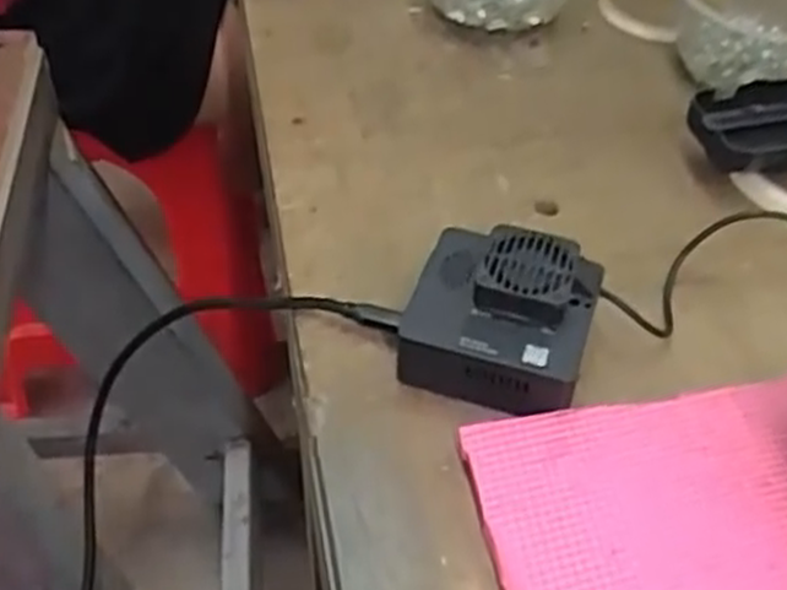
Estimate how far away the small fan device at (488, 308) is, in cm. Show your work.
Endpoints: (410, 296), (587, 342)
Actual size ≈ 8.0 cm
Size in the image = √((587 - 410)² + (342 - 296)²) = 183 px
Focal length ≈ 980 px
Depth = focal length · actual size / size in the image = 980 · 8.0 / 183 = 42.8 cm
